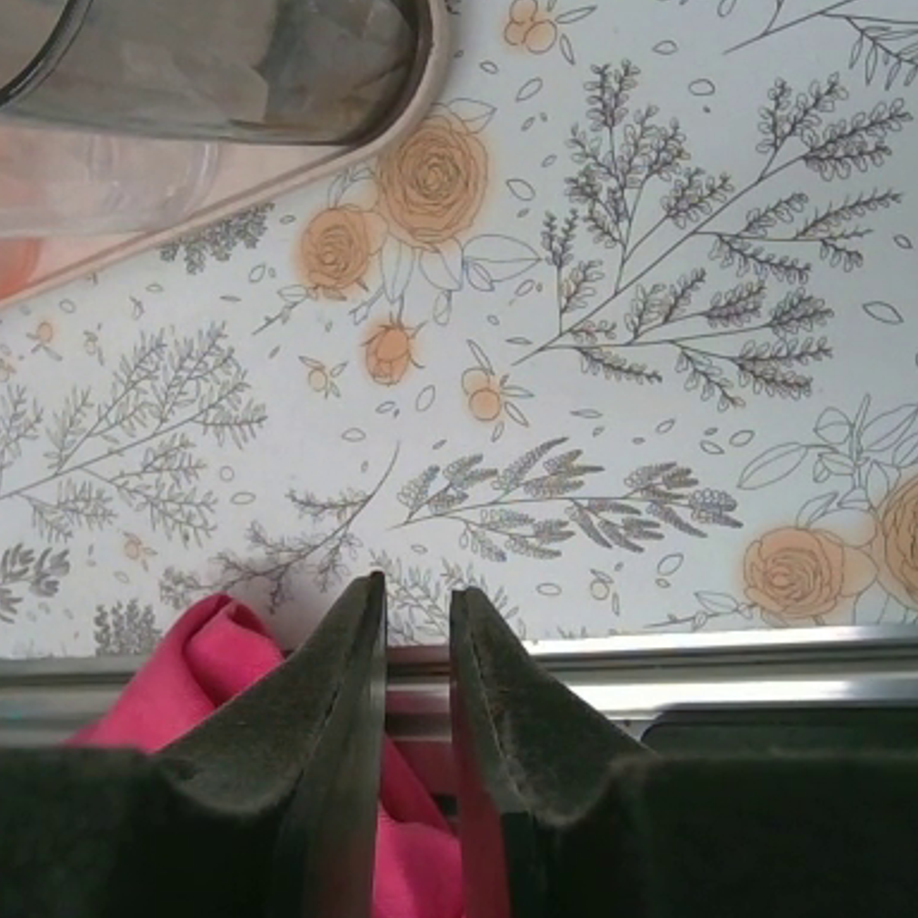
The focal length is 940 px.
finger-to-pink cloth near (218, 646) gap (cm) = 18.3
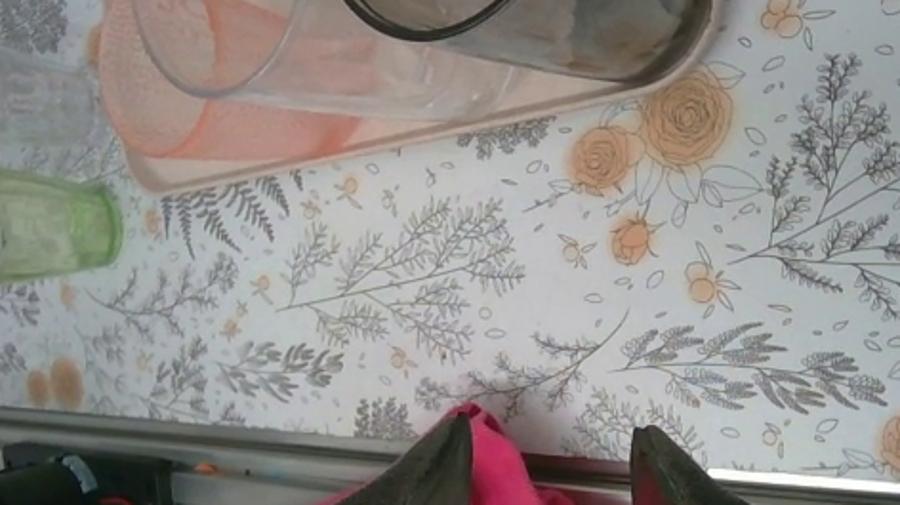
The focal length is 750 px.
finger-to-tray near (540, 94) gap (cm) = 22.9
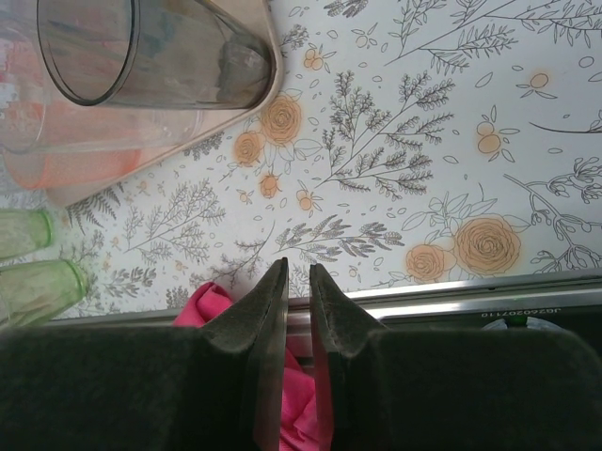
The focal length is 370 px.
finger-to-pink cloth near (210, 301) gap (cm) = 19.5
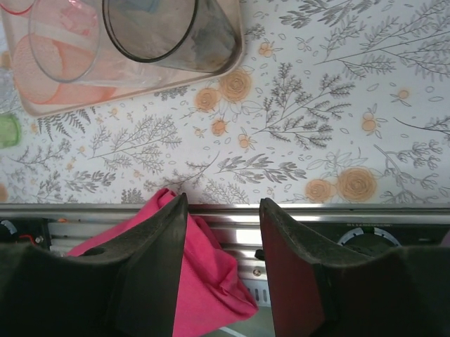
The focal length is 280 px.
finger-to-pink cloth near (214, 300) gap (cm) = 22.7
